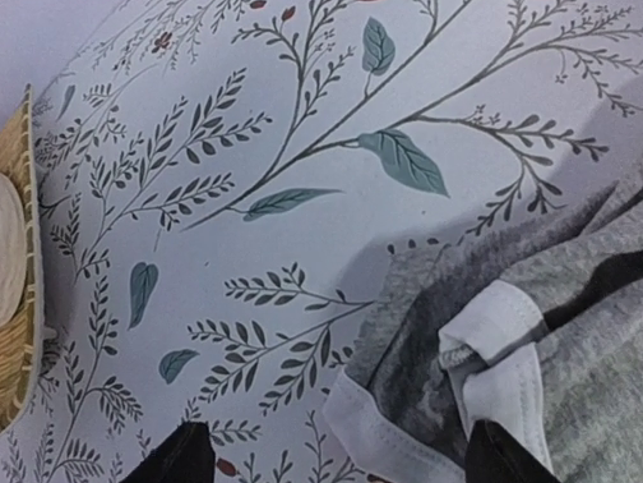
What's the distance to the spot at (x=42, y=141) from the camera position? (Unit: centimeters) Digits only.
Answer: 26.0
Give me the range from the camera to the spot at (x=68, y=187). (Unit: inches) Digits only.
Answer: 9.1
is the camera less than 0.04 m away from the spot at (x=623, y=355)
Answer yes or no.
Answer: no
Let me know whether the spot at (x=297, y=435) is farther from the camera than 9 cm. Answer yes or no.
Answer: yes
